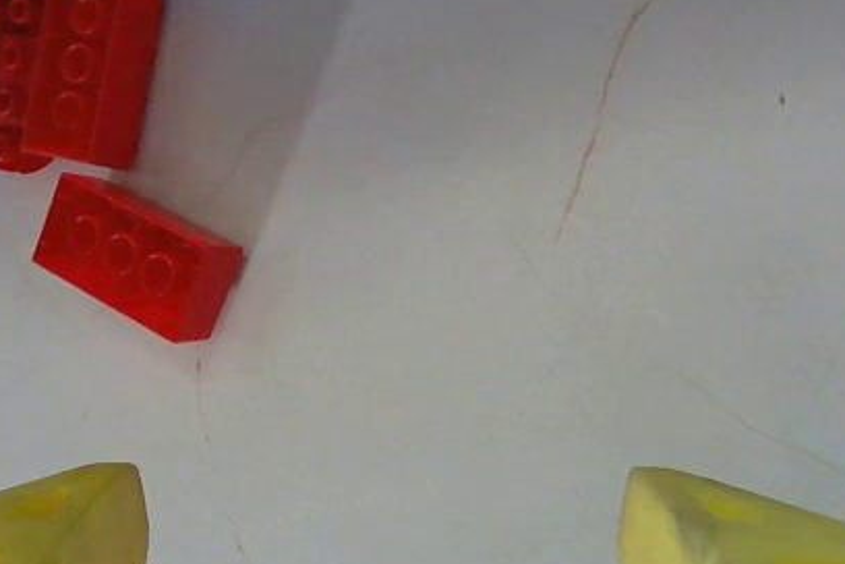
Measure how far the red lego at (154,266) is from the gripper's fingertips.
It's 16.9 cm.
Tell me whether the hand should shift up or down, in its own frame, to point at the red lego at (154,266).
It's down in the gripper's frame.
